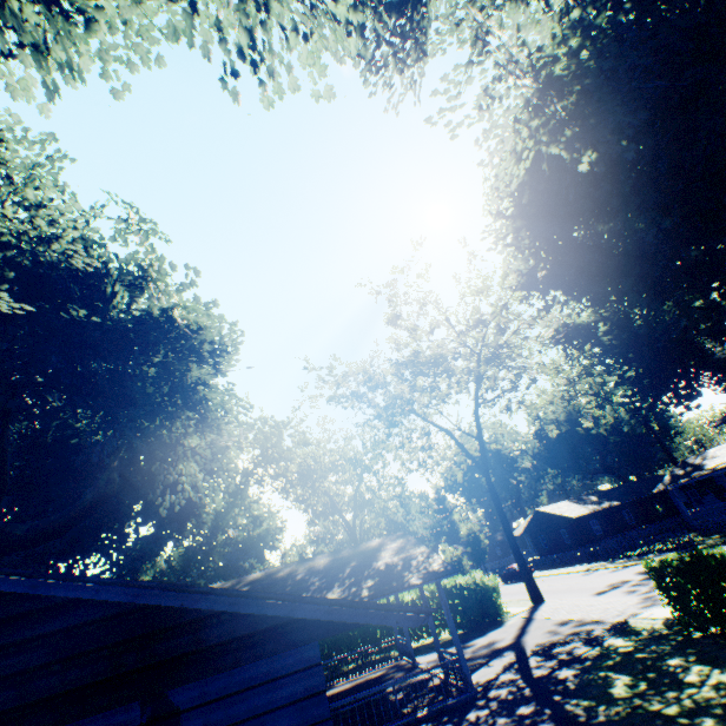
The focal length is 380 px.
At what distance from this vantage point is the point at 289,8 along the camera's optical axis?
4906 mm

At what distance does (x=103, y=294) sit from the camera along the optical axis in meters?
18.6

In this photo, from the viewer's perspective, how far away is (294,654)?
432cm

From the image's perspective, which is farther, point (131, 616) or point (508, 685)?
point (508, 685)

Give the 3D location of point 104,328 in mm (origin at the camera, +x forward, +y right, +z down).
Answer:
(14868, -10196, -1349)

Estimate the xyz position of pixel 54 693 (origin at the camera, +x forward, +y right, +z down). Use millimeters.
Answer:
(3874, -3188, 3424)

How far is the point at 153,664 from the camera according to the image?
162 inches

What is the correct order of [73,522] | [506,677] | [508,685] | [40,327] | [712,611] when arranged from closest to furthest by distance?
1. [712,611]
2. [508,685]
3. [506,677]
4. [40,327]
5. [73,522]

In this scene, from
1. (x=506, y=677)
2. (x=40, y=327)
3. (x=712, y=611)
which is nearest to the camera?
(x=712, y=611)

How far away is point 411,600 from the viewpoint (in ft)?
78.7

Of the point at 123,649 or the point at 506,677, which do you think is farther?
the point at 506,677

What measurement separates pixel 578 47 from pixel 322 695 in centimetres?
1405

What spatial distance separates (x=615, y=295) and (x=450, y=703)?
2793cm

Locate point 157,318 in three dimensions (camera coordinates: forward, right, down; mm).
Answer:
(17858, -9734, -2066)

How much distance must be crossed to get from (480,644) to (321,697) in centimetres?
1953

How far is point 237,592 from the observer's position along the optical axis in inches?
160

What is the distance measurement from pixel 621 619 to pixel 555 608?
667 centimetres

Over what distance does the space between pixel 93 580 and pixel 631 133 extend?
13591 millimetres

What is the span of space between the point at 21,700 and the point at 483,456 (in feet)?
94.5

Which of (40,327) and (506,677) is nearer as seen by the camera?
(506,677)

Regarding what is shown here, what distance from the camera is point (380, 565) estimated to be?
51.0ft

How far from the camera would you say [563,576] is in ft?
113

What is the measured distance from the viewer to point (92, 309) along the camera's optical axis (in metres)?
16.6
